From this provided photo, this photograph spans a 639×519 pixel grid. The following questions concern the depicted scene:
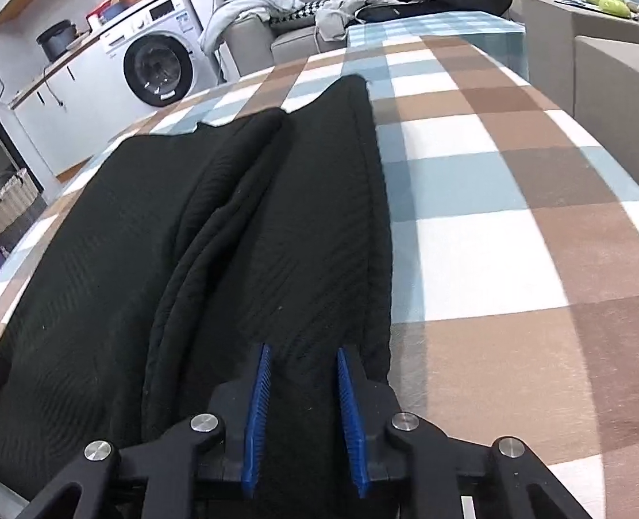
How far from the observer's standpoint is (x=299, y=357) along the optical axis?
119 millimetres

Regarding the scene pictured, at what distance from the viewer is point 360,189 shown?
0.174 meters

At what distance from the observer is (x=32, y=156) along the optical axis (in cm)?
219.3

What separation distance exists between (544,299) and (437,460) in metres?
0.112

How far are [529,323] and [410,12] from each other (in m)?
1.671

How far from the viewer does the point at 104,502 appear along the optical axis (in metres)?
0.046

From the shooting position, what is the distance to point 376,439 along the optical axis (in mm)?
72

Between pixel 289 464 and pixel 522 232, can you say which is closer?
pixel 289 464

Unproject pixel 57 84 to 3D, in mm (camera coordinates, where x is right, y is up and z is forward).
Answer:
(-1918, 1341, 1828)

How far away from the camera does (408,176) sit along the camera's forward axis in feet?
0.764

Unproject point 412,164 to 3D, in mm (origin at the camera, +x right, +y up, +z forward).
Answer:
(68, 68, 242)

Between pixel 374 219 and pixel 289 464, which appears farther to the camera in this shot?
pixel 374 219

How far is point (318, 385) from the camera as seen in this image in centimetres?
11.1

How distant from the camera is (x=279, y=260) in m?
0.157

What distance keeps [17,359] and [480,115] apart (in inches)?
16.11

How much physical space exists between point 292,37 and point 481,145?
5.548 feet

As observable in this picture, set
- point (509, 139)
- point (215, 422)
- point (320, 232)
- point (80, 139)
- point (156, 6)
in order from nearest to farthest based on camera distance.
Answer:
point (215, 422)
point (320, 232)
point (509, 139)
point (156, 6)
point (80, 139)

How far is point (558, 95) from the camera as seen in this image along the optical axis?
2.099 ft

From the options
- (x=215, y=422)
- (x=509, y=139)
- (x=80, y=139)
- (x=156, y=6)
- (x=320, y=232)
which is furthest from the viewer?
(x=80, y=139)

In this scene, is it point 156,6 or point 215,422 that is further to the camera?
point 156,6

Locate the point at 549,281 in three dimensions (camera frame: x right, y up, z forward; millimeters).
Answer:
(111, -9, 144)

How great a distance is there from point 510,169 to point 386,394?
0.191 metres

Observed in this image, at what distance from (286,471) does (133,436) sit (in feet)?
0.227
